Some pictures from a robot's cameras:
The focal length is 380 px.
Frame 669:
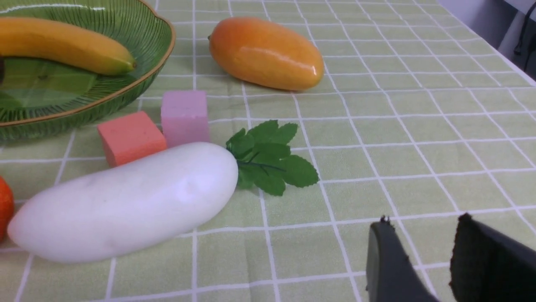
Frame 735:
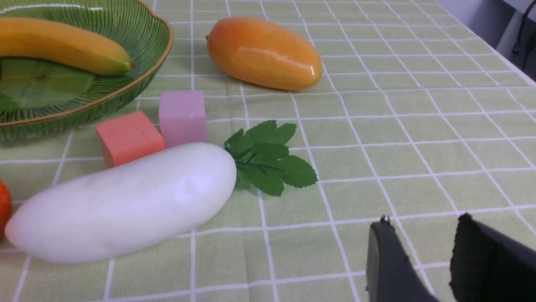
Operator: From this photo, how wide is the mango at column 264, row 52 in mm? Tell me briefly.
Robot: Approximately 61 millimetres.
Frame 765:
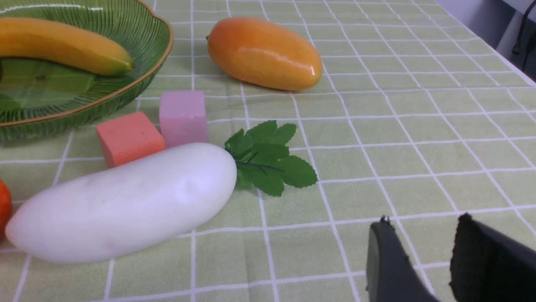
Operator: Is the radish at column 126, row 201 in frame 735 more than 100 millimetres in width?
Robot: nope
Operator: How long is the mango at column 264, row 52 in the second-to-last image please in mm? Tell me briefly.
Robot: I'd say 118 millimetres.
